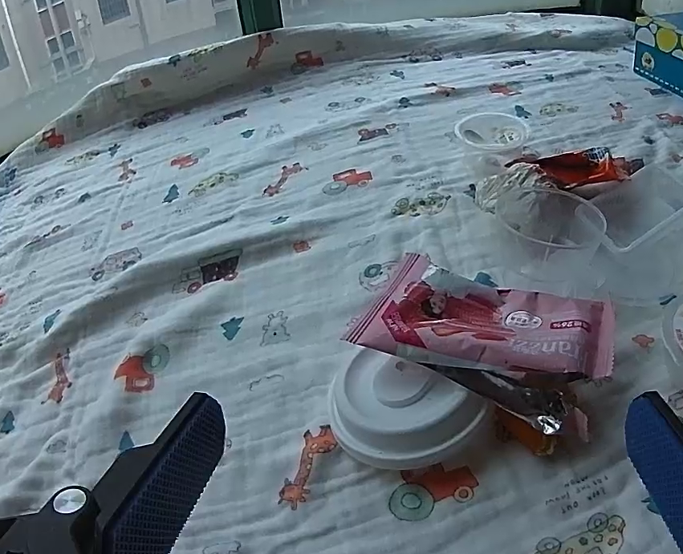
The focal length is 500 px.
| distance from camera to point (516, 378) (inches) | 8.8 |
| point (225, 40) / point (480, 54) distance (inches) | 14.2 |
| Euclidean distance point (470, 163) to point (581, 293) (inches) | 6.8 |
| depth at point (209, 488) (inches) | 9.8 |
